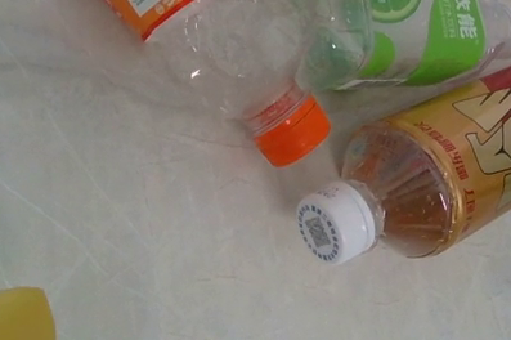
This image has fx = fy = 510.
jaw tip to the orange cap at <300, 133> distance: 10.8 centimeters
